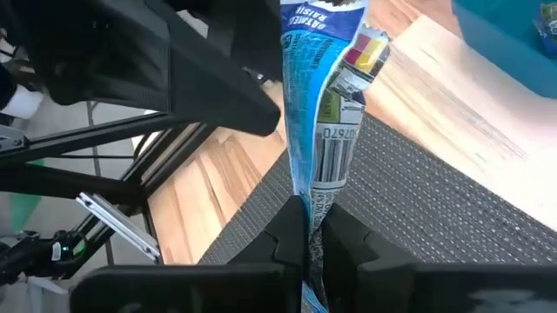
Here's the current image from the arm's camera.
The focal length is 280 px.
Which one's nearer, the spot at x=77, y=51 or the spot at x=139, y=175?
the spot at x=77, y=51
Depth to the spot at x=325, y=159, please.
about 8.3 cm
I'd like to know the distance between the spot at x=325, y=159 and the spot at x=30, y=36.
about 9.3 cm
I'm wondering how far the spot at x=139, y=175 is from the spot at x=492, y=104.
about 51.2 cm
